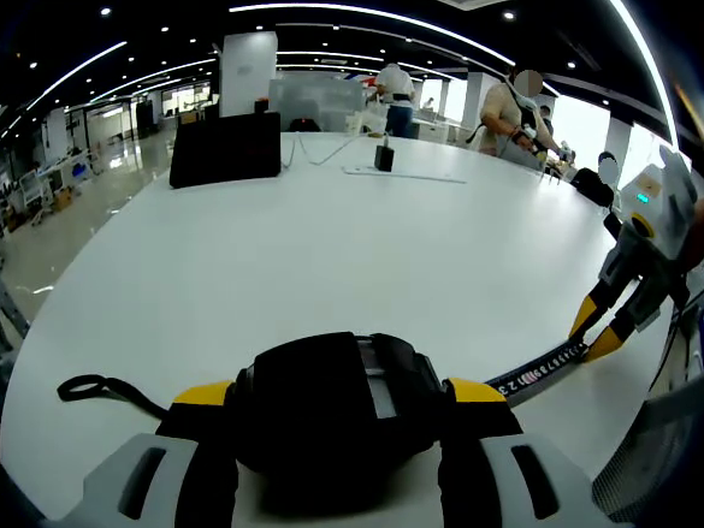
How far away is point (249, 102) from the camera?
13.487ft

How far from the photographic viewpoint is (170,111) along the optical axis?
3.894m

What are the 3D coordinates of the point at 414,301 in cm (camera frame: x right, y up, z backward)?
(5.7, -3.4, -22.5)

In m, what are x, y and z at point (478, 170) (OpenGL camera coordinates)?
(0.436, 0.323, -0.761)

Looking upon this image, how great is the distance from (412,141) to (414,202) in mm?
797

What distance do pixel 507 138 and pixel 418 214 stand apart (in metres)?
1.351

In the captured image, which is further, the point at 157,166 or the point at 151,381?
the point at 157,166

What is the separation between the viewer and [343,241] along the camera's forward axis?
0.964 ft

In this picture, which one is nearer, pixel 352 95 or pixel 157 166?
pixel 352 95

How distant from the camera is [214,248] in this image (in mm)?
261

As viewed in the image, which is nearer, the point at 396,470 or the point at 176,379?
the point at 396,470

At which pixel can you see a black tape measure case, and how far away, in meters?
(336, 401), 0.065 meters

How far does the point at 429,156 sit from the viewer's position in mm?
782

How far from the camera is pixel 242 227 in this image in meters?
0.301

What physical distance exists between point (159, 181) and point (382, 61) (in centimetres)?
662.5

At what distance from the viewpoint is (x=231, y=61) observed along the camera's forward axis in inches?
136.35

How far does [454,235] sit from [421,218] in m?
0.057

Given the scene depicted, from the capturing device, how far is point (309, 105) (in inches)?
40.64
